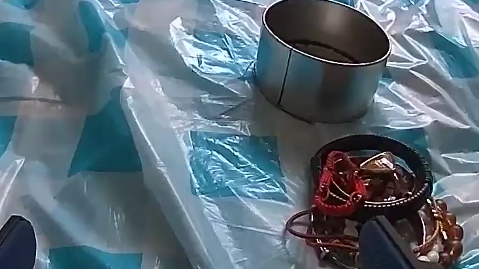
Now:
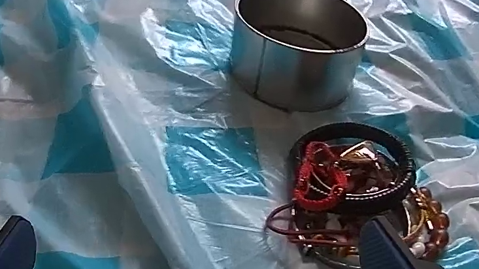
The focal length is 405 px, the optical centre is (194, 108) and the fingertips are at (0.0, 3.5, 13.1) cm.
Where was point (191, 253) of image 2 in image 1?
[213, 252]
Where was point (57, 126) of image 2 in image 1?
[85, 127]
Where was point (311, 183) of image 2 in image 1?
[331, 190]
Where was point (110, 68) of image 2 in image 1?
[139, 73]
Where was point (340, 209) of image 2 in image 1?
[357, 216]
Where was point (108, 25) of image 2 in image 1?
[138, 32]
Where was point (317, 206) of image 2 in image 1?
[336, 212]
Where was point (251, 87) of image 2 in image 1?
[275, 97]
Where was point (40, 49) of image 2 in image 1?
[71, 52]
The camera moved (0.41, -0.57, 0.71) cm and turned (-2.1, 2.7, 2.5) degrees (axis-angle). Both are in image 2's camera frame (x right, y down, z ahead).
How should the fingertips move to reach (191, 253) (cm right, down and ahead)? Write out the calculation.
Match in image 1: (213, 252)
Lens distortion: small
Corrected for the turn = (213, 252) rotated by (2.1, -2.7, -2.5) degrees = (200, 235)
Parallax in y = 235 - 253 = -18 px
Pixels from centre = 235 - 108 = 127 px
Depth = (focal length * move down - pixels from centre * move ahead) / parallax = (405 * (-0.57) - 127 * 0.71) / (-18) = (-230.85 - 90.17) / (-18) = -321.02 / (-18) = 17.8 cm
Right of the camera ≈ -0.1 cm
Down from the camera ≈ 6.7 cm
Offset = (right, down, depth) - fingertips = (-0.1, 6.7, 17.8) - (0.0, 3.5, 13.1) = (-0.1, 3.2, 4.7) cm
Between the fingers? no
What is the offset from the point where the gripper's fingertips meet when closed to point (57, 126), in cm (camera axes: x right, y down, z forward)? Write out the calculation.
Match in image 1: (85, 127)
Lens distortion: small
Corrected for the turn = (85, 127) rotated by (2.1, -2.7, -2.5) degrees = (65, 118)
Parallax in x = 65 - 57 = 8 px, too small to triangulate
Depth ≈ 26.4 cm
Right of the camera ≈ -9.3 cm
Down from the camera ≈ 1.2 cm
Offset = (right, down, depth) - fingertips = (-9.3, 1.2, 26.4) - (0.0, 3.5, 13.1) = (-9.3, -2.3, 13.3) cm
Between the fingers? no
